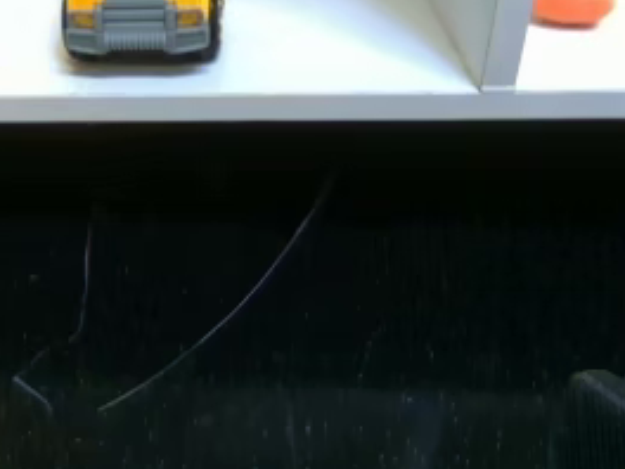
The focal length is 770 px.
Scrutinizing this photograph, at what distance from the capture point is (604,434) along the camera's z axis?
0.098 metres

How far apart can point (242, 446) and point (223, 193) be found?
0.154 meters

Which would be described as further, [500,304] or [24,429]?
[500,304]

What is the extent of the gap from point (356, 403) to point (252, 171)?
158 millimetres

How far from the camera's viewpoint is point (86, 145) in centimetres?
42.4

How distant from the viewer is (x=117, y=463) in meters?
0.266

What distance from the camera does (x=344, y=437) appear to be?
0.285 m

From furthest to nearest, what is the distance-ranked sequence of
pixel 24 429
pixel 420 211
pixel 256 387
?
pixel 420 211
pixel 256 387
pixel 24 429

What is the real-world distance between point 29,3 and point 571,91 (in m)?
0.246

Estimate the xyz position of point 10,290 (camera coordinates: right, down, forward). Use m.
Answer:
(-0.134, 0.026, 0.328)

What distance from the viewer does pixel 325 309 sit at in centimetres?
33.5

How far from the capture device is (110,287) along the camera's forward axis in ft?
1.099

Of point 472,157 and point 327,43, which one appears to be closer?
point 327,43

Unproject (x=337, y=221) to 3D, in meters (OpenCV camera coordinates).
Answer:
(0.011, -0.007, 0.385)

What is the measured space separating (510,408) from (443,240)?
97 mm

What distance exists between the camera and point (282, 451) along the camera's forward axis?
27.8 centimetres

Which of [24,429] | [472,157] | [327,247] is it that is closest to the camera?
[24,429]

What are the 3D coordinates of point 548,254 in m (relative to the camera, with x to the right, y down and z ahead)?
(0.102, 0.008, 0.375)

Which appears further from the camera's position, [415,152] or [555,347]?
[415,152]

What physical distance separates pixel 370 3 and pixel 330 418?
0.629ft

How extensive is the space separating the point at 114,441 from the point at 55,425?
0.024 meters

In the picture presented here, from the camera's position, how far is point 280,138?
441 millimetres

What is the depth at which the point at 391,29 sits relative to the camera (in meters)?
0.345
